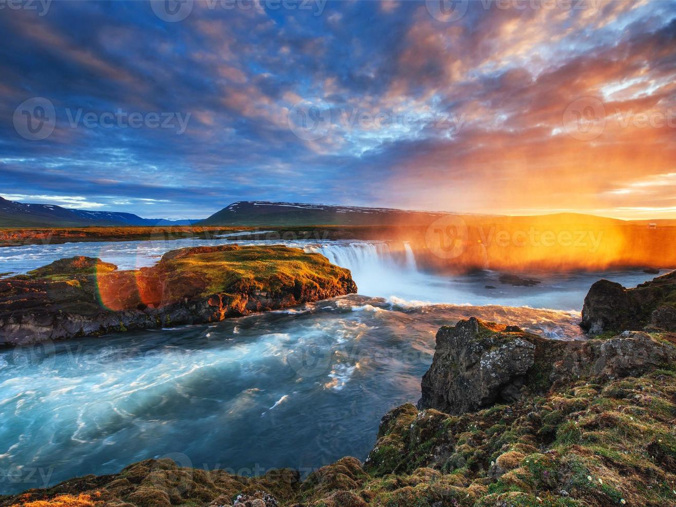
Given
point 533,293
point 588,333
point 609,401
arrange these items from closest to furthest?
point 609,401 < point 588,333 < point 533,293

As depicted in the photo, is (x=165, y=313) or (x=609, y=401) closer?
(x=609, y=401)

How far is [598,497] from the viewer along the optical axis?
399 centimetres

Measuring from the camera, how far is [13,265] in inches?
1999

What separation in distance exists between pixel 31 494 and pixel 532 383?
14488 mm

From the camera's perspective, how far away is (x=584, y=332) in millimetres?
23258

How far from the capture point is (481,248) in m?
75.7

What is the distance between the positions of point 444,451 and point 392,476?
1.84 m

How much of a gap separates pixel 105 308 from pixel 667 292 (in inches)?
1664

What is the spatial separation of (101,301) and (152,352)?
880 centimetres

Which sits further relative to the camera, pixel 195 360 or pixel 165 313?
pixel 165 313

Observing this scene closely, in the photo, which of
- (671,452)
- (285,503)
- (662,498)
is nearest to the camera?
(662,498)

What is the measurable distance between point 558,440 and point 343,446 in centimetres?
1022

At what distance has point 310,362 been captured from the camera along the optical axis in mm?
22158

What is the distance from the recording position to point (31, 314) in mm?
24609

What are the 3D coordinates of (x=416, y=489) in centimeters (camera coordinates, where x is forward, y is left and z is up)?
(544, -141, -425)

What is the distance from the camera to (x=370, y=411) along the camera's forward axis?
16.3 m

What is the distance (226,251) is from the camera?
46.3 m

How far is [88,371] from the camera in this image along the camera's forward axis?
68.1 feet

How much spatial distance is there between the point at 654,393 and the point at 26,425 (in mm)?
24978

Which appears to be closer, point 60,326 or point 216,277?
point 60,326

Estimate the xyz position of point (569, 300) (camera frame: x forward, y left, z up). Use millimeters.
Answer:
(40961, -31745, -6574)

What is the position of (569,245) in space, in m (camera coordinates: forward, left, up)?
(73.66, -56.94, 1.80)
